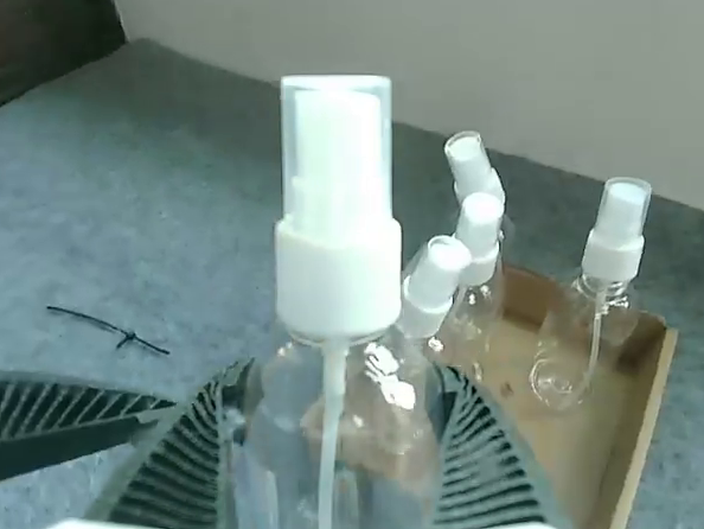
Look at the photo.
Q1. is the cardboard box @ 646,377 further away than 20 centimetres from cam
(yes/no)
A1. Yes

Q2. is the point at 397,147 further away than 22 centimetres from cam
(yes/no)
A2. Yes

Q3. is the point at 85,377 further away than 60 centimetres from cam
(yes/no)
A3. No

Q4. is the point at 260,208 further away than 20 centimetres from cam
(yes/no)
A4. Yes

Q5. is the point at 98,93 further away than 30 centimetres from cam
(yes/no)
A5. Yes

